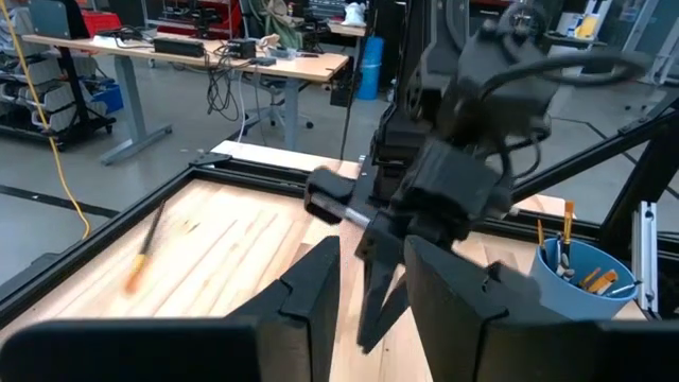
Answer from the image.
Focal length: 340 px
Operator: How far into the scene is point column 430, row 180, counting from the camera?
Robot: Looks like 0.21m.
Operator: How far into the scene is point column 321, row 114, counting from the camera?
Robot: Looks like 3.51m.
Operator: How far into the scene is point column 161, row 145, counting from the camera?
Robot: Looks like 2.68m.
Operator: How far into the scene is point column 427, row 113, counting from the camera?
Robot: Looks like 0.31m.
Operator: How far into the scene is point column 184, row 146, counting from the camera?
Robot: Looks like 2.70m.
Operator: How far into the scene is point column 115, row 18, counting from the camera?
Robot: Looks like 2.23m.
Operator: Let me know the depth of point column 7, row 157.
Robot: Depth: 2.29m.
